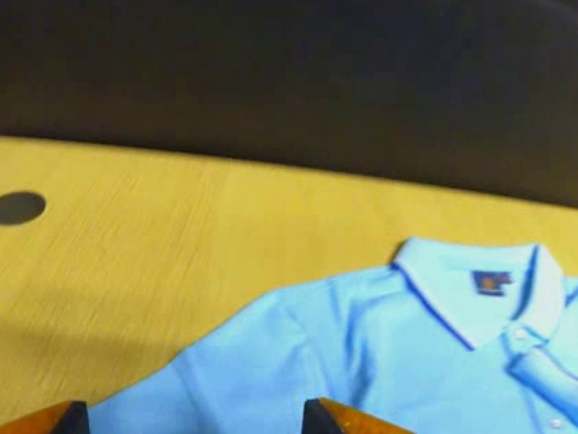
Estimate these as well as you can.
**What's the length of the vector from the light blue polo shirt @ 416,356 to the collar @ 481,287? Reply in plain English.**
The light blue polo shirt @ 416,356 and the collar @ 481,287 are 11.5 centimetres apart.

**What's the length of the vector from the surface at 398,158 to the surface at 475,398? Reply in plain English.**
The surface at 398,158 and the surface at 475,398 are 25.5 centimetres apart.

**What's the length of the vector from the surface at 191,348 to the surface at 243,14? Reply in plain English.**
The surface at 191,348 and the surface at 243,14 are 25.9 centimetres apart.

